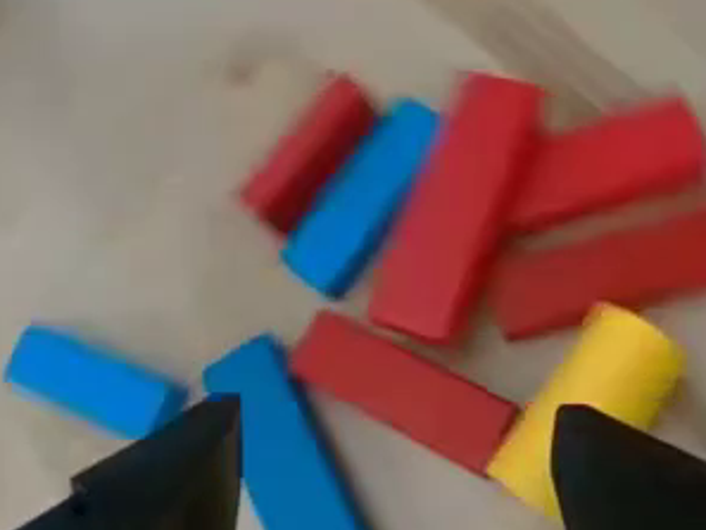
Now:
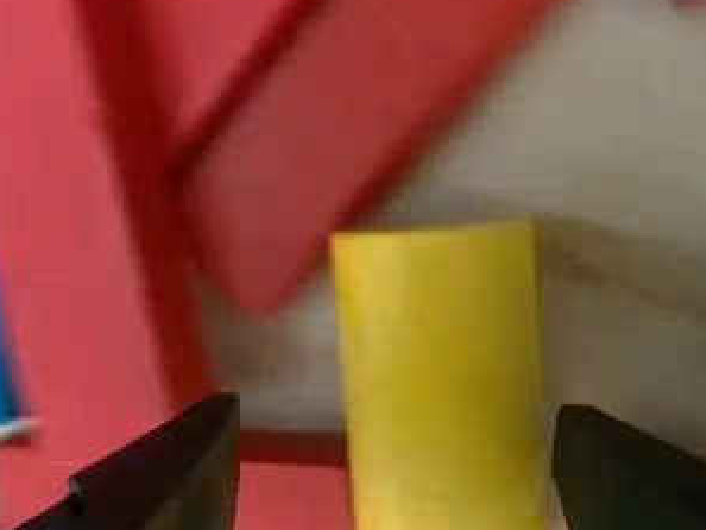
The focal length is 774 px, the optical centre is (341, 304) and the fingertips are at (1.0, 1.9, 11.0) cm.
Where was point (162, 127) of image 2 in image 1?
[510, 213]
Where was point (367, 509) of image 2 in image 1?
[525, 428]
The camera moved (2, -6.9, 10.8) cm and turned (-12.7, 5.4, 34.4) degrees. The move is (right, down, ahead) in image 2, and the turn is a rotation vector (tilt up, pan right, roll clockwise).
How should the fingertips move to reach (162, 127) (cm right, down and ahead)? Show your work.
Same point in image 1: (510, 213)
Lens distortion: small
Without the rotation = (510, 213) rotated by (12.7, -5.4, -34.4) degrees = (311, -20)
Parallax in x = 311 − 162 = 149 px
Pixels from centre = 311 − 341 = -30 px
Depth = (focal length × move right − pixels from centre × move ahead) / parallax = (774 × 2 − (-30) × 10.8) / 149 = (1548 − (-324)) / 149 = 1872 / 149 = 12.6 cm
Right of the camera = (x − centre x) × depth / focal length = (162 − 341) × 12.6 / 774 = -2.9 cm
Down from the camera = (y − centre y) × depth / focal length = (127 − 304) × 12.6 / 774 = -2.9 cm
Offset = (right, down, depth) − fingertips = (-2.9, -2.9, 12.6) − (1.0, 1.9, 11.0) = (-3.9, -4.8, 1.6) cm
Would the fingertips close on that exact spot? no
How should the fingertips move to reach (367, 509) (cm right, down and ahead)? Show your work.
Same point in image 1: (525, 428)
Lens distortion: small
Without the rotation = (525, 428) rotated by (12.7, -5.4, -34.4) degrees = (441, 162)
Parallax in y = 162 − 509 = -347 px
Pixels from centre = 162 − 304 = -142 px
Depth = (focal length × move down − pixels from centre × move ahead) / parallax = (774 × (-6.9) − (-142) × 10.8) / (-347) = (-5340.6 − (-1533.6)) / (-347) = -3807 / (-347) = 11.0 cm
Right of the camera = (x − centre x) × depth / focal length = (367 − 341) × 11.0 / 774 = 0.4 cm
Down from the camera = (y − centre y) × depth / focal length = (509 − 304) × 11.0 / 774 = 2.9 cm
Offset = (right, down, depth) − fingertips = (0.4, 2.9, 11.0) − (1.0, 1.9, 11.0) = (-0.6, 1.0, 0.0) cm
Would the fingertips close on that exact spot? yes
